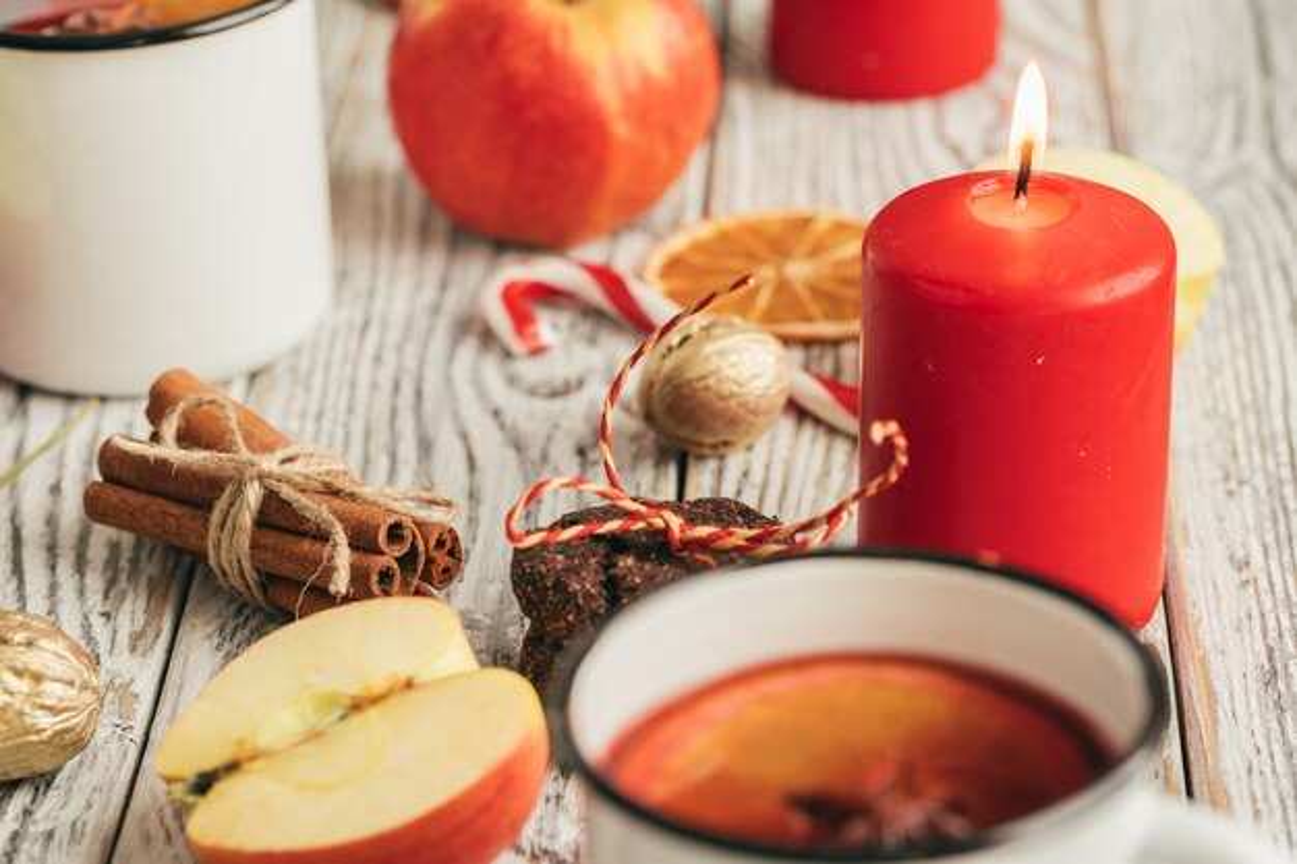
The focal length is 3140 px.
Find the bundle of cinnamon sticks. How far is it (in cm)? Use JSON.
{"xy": [276, 521], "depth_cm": 61.8}
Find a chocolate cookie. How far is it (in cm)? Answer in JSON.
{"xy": [606, 574], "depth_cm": 57.7}
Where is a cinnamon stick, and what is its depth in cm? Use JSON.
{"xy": [264, 541], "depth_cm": 61.4}
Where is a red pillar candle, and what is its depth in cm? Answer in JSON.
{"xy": [1022, 378], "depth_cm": 56.9}
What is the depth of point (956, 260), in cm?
57.0
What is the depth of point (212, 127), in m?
0.685
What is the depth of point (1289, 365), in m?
0.713
